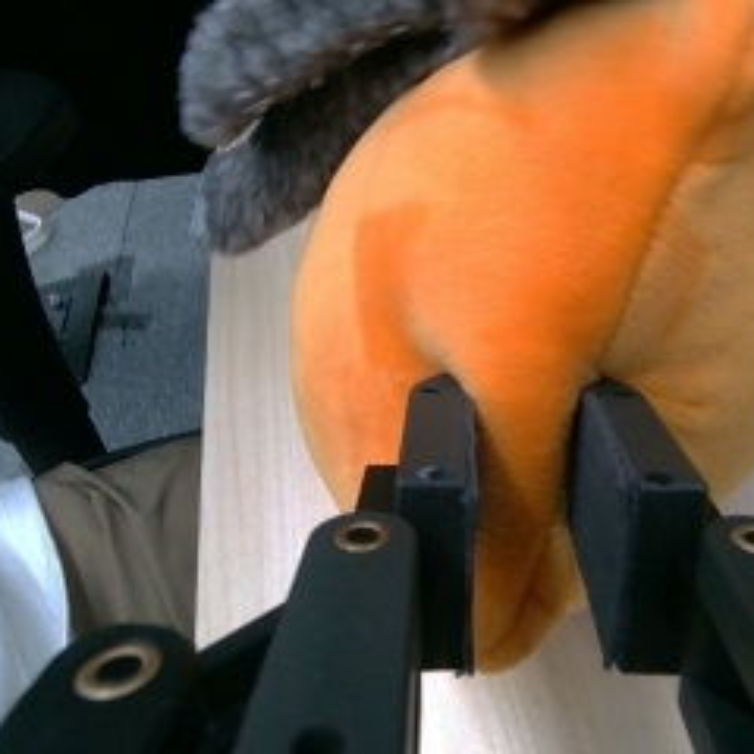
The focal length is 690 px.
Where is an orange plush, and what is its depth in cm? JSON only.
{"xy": [567, 240], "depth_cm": 10.7}
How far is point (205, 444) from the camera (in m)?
0.246
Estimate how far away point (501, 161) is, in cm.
10.8
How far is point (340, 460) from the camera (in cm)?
12.6
